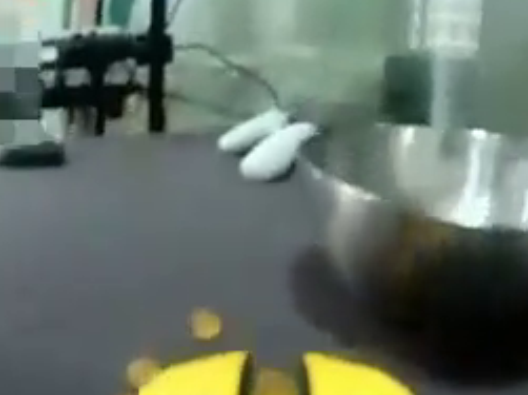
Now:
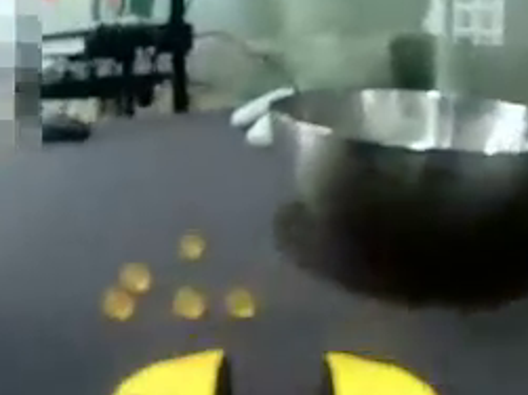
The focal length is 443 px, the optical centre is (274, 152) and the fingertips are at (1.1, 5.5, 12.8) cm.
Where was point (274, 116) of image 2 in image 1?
[300, 164]
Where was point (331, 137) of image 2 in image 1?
[380, 207]
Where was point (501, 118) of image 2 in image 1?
out of view
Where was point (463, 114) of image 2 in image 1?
[504, 162]
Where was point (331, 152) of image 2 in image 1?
[379, 224]
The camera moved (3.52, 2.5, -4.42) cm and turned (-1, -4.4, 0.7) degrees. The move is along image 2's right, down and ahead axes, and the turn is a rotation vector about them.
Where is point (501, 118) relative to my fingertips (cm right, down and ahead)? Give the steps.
Match in image 1: out of view, so can't triangulate
Estimated depth ~ 31.3 cm
Right of the camera ~ 17.7 cm
Down from the camera ~ -2.7 cm
Offset = (right, down, depth) - fingertips = (17.7, -2.7, 31.3) - (1.1, 5.5, 12.8) = (16.6, -8.2, 18.5) cm
Would the fingertips close on that exact spot? no
